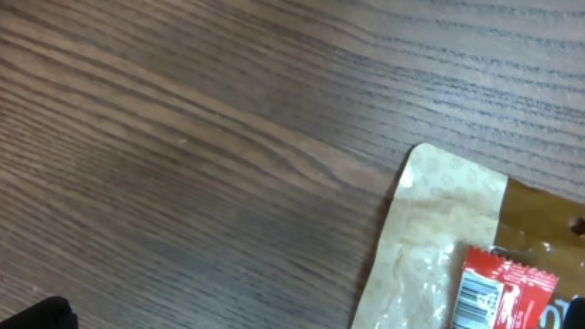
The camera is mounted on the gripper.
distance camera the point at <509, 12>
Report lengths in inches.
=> Approximately 7.4 inches
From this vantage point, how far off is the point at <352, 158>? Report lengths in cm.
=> Approximately 20.1 centimetres
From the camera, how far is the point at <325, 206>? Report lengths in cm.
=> Approximately 20.4 centimetres
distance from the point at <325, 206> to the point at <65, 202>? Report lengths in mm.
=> Approximately 120 millimetres
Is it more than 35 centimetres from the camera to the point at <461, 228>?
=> No
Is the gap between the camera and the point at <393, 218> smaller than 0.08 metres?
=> No
